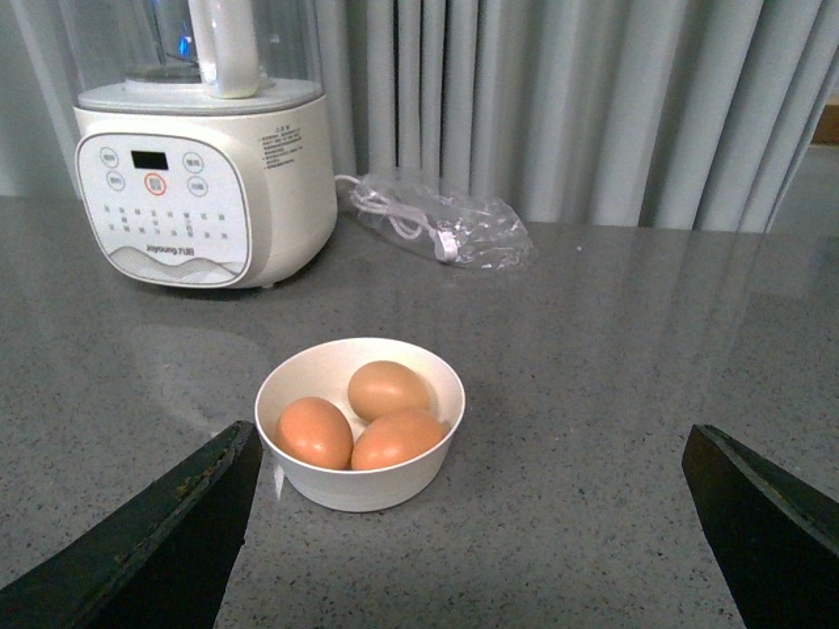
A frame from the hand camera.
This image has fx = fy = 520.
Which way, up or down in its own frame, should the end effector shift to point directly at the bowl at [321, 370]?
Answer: Move the gripper down.
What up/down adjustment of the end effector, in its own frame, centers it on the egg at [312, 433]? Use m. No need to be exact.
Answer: The gripper should go 0.13 m down.
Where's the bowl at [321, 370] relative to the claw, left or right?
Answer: Confirmed: left.
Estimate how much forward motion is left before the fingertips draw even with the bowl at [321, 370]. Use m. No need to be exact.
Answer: 0.21 m or so.
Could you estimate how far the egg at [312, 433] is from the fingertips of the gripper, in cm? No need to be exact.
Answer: Around 20 cm to the egg at [312, 433].
